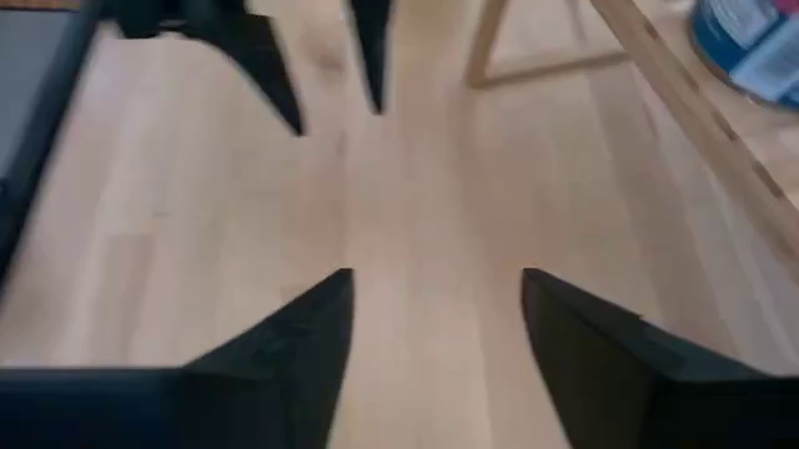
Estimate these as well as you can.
the blue-labelled tin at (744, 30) offset left or right of the jaws ... 5 inches to the right.
gripper-frame vertical shift to the blue-labelled tin ... 3 inches up.
forward TCP travel left to the blue-labelled tin ... 4 inches.
